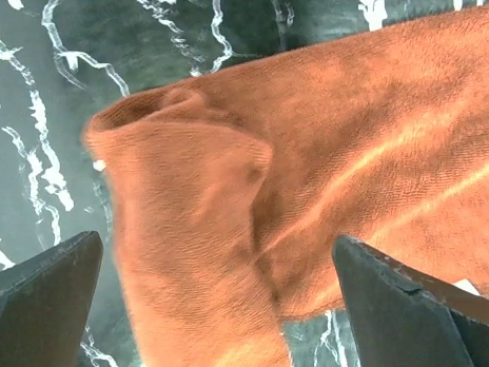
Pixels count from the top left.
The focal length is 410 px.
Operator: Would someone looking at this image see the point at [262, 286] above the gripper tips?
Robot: No.
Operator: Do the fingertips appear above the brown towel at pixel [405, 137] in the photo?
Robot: No.
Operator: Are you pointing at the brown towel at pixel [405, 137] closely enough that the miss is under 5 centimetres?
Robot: no
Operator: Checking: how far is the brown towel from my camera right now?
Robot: Depth: 19.2 centimetres.
